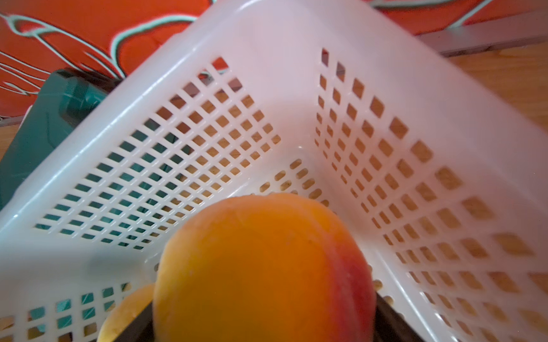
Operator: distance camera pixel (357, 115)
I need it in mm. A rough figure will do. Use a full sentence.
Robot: Pixel (357, 115) is at a depth of 122 millimetres.
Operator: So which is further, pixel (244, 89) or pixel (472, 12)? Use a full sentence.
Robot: Comparing pixel (472, 12) and pixel (244, 89), the more distant object is pixel (472, 12).
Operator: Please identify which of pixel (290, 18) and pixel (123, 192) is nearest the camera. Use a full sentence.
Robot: For pixel (290, 18) versus pixel (123, 192), closer to the camera is pixel (290, 18).
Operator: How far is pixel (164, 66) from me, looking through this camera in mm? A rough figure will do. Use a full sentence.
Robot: Measured from the camera, pixel (164, 66) is 134 millimetres away.
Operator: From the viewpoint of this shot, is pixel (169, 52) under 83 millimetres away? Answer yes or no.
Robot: no
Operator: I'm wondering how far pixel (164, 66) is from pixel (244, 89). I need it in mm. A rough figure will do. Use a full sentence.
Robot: The distance from pixel (244, 89) to pixel (164, 66) is 55 millimetres.
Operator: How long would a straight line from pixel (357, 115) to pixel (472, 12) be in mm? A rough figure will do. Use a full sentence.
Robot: A straight line from pixel (357, 115) to pixel (472, 12) would be 195 millimetres long.
